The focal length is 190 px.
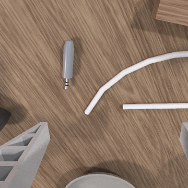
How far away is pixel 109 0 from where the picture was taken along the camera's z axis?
0.550 ft

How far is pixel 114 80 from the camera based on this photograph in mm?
194

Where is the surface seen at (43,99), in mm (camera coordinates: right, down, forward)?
(-56, 6, 224)

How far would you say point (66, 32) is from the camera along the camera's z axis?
18.6cm

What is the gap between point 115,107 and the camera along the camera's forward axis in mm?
215

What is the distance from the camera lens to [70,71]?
19.4 centimetres

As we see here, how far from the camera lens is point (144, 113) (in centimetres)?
21.3

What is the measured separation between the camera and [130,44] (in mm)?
181

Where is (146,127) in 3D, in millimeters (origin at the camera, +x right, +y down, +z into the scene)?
(61, 39, 221)

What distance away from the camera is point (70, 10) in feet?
0.58

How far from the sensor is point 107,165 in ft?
0.84
